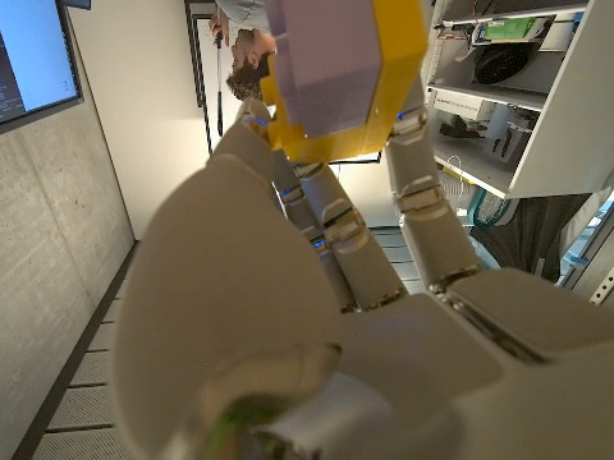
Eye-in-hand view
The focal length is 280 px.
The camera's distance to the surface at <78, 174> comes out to one hundred fifty-nine centimetres.
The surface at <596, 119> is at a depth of one hundred twenty-nine centimetres.
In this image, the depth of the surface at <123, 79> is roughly one hundred seventy-seven centimetres.
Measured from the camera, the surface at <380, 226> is two hundred seventy-four centimetres away.
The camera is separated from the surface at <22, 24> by sixty-eight centimetres.
